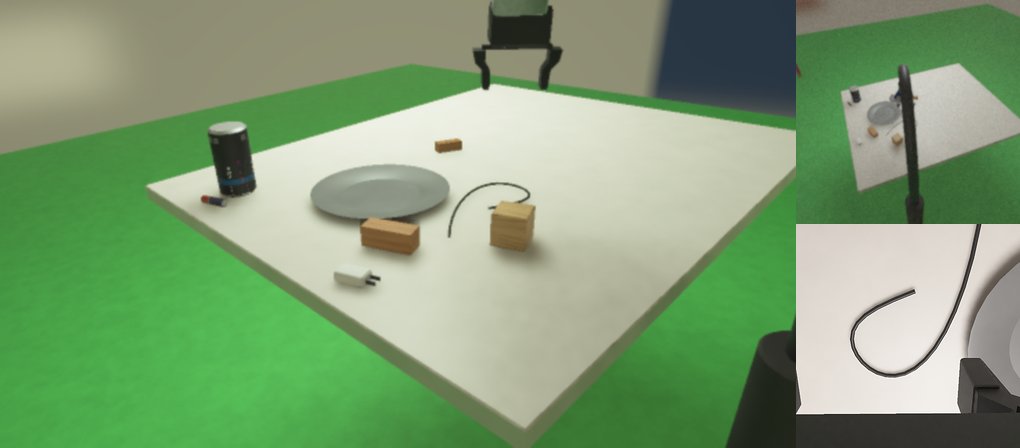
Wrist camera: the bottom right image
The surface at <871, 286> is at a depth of 0.31 m.
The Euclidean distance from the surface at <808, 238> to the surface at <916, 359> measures 0.18 m.
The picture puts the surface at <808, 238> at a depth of 0.28 m.
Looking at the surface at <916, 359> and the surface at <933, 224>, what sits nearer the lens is the surface at <933, 224>.
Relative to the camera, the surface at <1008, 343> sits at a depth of 0.33 m.
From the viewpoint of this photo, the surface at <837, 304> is 0.31 m away.
